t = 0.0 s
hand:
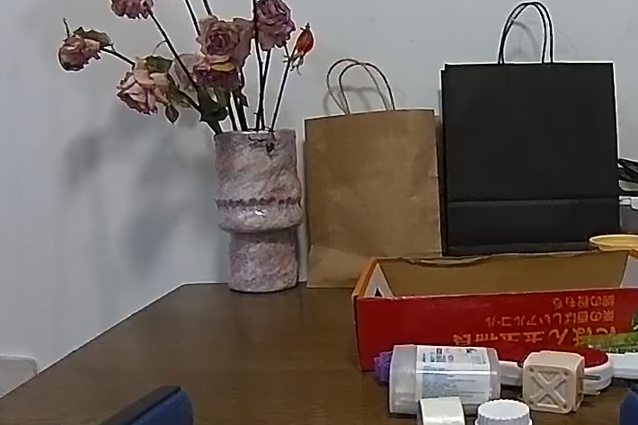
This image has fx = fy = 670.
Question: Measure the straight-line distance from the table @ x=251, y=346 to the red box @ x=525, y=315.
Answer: Estimated: 30.4 centimeters.

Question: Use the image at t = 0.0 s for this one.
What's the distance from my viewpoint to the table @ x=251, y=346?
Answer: The camera is 71.5 centimeters from the table @ x=251, y=346.

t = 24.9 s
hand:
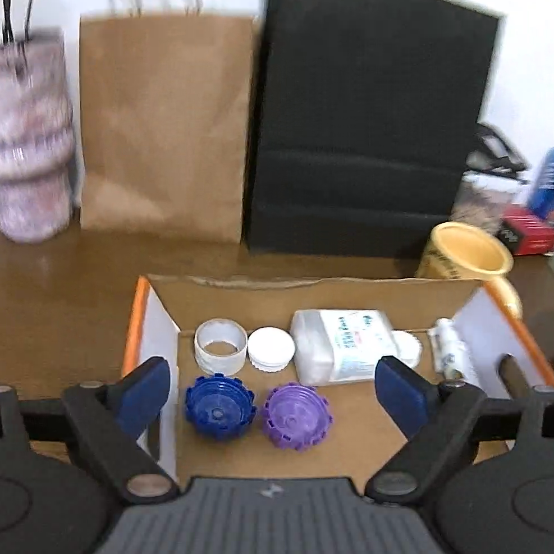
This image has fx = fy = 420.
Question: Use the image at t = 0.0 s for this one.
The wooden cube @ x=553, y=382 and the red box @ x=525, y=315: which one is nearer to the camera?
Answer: Going with the wooden cube.

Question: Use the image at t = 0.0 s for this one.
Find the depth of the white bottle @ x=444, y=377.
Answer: Its depth is about 49.1 centimeters.

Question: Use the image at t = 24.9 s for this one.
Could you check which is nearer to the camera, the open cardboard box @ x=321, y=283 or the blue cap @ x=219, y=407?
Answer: the blue cap

